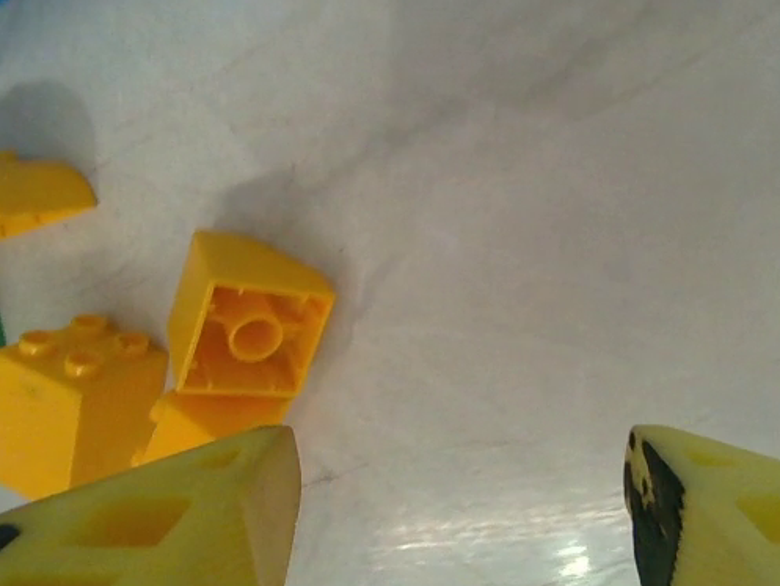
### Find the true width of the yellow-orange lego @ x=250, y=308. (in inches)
That'd be about 1.5in.

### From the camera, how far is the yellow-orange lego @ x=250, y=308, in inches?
Its depth is about 5.9in.

